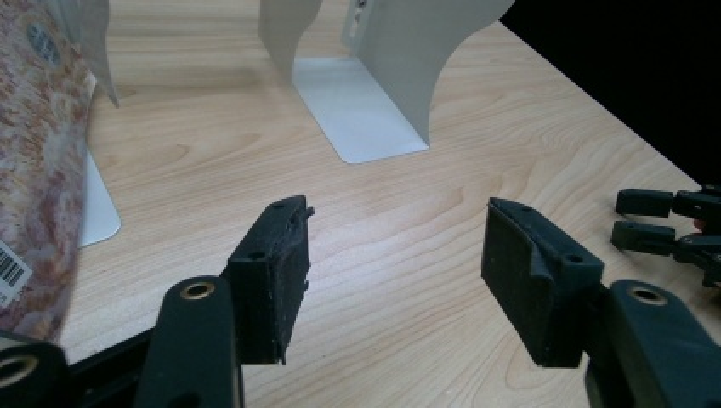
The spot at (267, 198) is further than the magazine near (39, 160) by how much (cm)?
~6.2 cm
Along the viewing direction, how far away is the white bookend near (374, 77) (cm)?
~35.7 cm
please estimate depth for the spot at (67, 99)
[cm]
~21.2 cm
